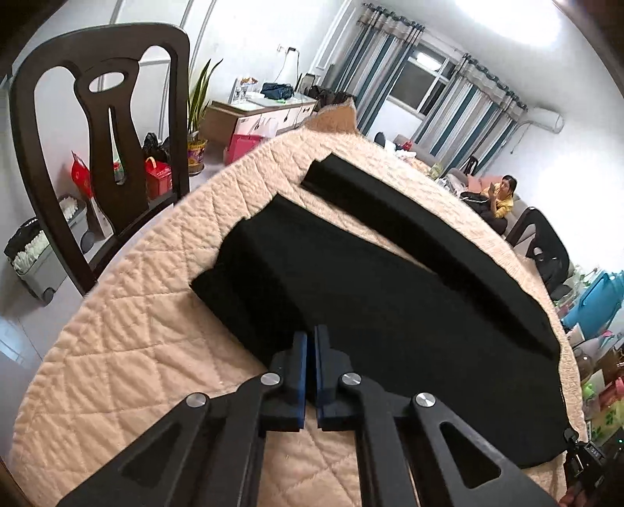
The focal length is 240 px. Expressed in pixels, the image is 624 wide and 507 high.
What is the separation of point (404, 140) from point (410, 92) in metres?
1.008

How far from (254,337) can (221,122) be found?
66.80 inches

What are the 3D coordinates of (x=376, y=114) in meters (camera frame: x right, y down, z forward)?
(1.170, -2.604, 3.350)

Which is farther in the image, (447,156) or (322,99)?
(447,156)

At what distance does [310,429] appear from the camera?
0.104 metres

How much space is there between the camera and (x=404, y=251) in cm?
24.4

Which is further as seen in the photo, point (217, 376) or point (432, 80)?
point (432, 80)

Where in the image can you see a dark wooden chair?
(101, 155)

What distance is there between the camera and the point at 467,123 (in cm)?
288.0

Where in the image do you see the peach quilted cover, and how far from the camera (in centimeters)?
[136, 351], 9.4 centimeters

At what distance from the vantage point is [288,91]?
1740mm

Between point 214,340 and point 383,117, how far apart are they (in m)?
4.396

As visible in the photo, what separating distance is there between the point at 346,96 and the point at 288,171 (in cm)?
382.5

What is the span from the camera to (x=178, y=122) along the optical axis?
40.3 centimetres

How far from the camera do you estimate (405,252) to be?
0.243 metres

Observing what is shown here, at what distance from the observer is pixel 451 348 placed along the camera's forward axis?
17.0 cm

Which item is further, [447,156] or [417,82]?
[447,156]

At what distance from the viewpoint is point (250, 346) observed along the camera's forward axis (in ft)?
0.401

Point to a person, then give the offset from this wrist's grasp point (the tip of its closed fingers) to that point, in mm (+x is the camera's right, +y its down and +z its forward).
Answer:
(499, 194), offset (1981, -789, 1687)

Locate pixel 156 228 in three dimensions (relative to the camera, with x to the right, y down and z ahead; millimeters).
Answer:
(-106, -27, 142)
